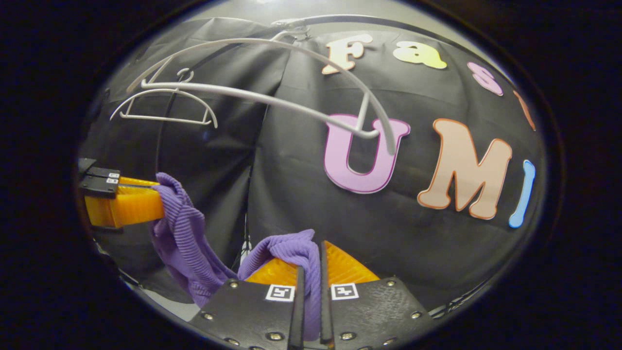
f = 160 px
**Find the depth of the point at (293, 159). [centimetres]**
64.7 cm

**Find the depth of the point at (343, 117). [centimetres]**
51.7 cm

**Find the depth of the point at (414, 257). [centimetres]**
37.0 cm

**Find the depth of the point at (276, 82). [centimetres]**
62.5 cm

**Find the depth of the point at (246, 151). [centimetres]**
71.7 cm

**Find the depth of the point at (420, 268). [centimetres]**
34.6 cm

